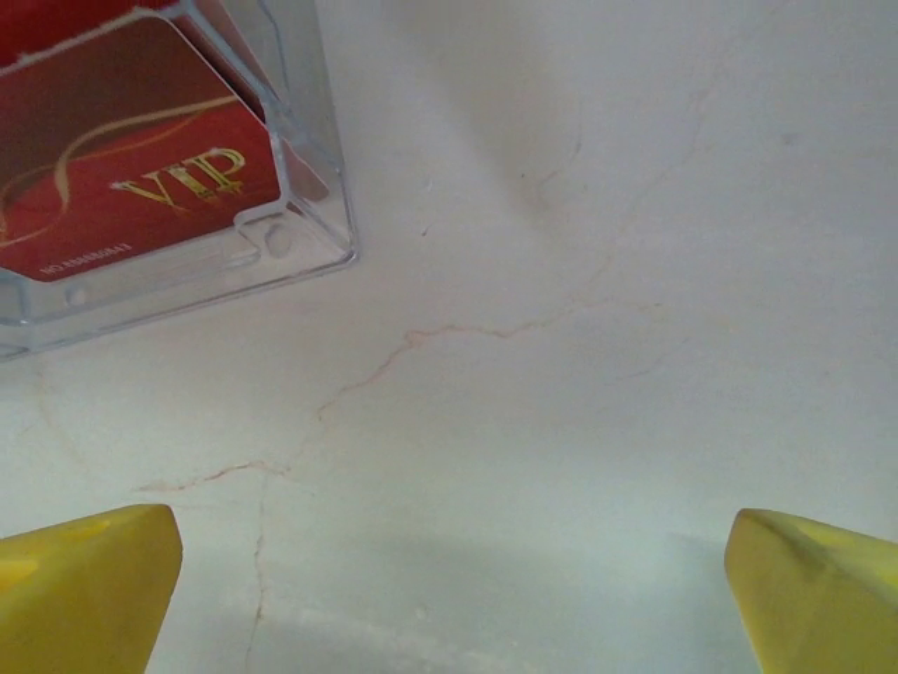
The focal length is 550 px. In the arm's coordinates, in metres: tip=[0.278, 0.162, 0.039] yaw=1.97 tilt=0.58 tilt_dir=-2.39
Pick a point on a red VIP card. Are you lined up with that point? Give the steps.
Red VIP card: at (126, 155)
Where the gripper would land: (481, 501)
Error right in the picture ≈ -0.064 m
Error up in the picture ≈ 0.069 m
Picture right, in the arm's axes = (cos(yaw), sin(yaw)) = (cos(1.97), sin(1.97)) = (-0.389, 0.921)
Picture up, in the arm's axes = (-sin(yaw), cos(yaw)) = (-0.921, -0.389)
Move = error right × picture right + error up × picture up = -0.064 × (-0.389, 0.921) + 0.069 × (-0.921, -0.389) = (-0.039, -0.086) m
New position = tip + move = (0.278, 0.162) + (-0.039, -0.086) = (0.239, 0.076) m
Length of the move = √((-0.039)² + (-0.086)²) = 0.094 m
Lined up (within 0.02 m)? 0.094 ≥ 0.02, so no
